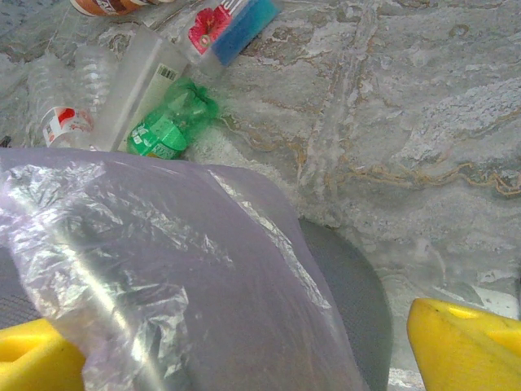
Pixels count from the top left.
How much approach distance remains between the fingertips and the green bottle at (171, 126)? about 29.7 centimetres
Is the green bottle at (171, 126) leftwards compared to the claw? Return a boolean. true
